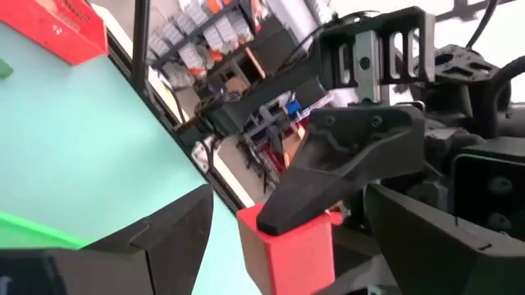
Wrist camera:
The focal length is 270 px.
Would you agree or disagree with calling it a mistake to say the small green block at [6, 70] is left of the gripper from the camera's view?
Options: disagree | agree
disagree
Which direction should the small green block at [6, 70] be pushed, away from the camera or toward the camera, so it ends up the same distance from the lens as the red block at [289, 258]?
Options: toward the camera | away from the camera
toward the camera
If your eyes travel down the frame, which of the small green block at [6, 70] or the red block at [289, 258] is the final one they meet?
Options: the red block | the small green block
the red block
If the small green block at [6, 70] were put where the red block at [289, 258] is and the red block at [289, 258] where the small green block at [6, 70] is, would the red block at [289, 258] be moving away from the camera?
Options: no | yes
yes
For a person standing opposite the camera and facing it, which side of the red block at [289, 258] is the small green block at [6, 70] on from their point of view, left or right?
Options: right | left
right
